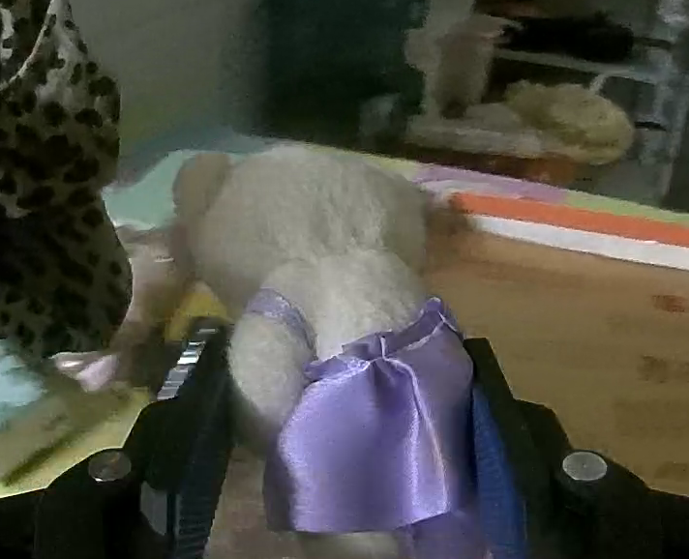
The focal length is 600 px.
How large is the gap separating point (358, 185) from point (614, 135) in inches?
48.35

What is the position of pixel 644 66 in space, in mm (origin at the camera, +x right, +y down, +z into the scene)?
(1046, -710, 1780)

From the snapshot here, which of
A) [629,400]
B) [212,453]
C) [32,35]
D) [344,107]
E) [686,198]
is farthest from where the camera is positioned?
[686,198]

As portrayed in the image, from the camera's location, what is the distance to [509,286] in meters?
0.34

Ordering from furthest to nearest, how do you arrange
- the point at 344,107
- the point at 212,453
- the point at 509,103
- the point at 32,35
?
the point at 509,103 → the point at 344,107 → the point at 32,35 → the point at 212,453

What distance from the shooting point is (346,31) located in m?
0.97

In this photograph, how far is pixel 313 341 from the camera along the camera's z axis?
10.6 cm

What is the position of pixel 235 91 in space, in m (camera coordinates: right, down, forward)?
(-0.188, -0.318, 0.972)

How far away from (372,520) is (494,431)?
2.5cm

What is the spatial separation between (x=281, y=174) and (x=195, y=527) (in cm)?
7.1

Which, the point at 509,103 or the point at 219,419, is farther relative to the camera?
the point at 509,103

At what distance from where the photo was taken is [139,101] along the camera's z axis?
0.71 meters

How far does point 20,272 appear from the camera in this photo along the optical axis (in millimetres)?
130

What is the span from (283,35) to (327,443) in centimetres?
102.9

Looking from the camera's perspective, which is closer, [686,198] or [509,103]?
[509,103]

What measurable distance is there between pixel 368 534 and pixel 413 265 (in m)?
0.06

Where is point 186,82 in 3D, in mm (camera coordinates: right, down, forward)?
(-232, -281, 812)

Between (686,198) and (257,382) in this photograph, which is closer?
(257,382)

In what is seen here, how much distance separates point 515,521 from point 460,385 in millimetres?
31

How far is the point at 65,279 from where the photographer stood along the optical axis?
0.14 m

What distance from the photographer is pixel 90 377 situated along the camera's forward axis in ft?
0.82

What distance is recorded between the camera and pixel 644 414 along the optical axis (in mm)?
258

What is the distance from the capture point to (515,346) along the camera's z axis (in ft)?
0.98
